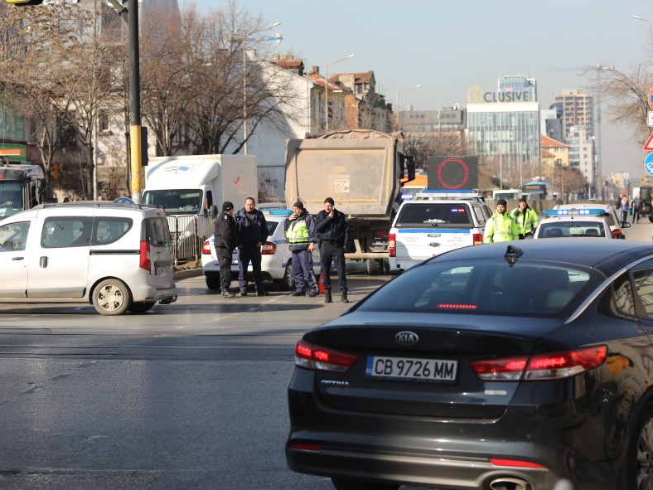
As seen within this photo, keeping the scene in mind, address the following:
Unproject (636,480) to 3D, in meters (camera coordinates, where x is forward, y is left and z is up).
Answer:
(5.96, -1.57, -1.19)

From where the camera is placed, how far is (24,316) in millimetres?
19065

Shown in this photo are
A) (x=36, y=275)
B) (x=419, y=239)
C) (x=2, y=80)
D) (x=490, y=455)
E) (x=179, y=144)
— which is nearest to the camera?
(x=490, y=455)

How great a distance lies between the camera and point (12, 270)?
61.8 ft

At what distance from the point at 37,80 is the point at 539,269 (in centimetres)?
4202

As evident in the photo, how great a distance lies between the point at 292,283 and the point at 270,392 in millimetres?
13408

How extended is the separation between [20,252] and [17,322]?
1.41 meters

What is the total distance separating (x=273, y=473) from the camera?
744 centimetres

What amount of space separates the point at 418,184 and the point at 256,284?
4435 cm

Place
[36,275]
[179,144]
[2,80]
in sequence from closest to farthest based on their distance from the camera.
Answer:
1. [36,275]
2. [2,80]
3. [179,144]

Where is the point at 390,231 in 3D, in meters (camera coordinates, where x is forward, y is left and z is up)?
(25.20, -1.38, 0.29)

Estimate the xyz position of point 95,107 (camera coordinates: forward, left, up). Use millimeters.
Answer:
(45077, 8970, 5348)

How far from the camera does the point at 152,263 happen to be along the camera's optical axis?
62.3 ft

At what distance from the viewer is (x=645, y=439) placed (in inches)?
240

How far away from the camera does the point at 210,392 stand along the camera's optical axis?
35.0ft

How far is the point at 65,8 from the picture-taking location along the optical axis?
49.3 m

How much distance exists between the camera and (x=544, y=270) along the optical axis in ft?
21.4

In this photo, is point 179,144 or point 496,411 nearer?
point 496,411

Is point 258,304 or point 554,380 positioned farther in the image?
point 258,304

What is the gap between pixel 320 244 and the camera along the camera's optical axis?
21.6 meters

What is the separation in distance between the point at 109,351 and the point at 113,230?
5.30 m

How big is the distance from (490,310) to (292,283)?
17.4 metres

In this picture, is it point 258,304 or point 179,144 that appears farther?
point 179,144
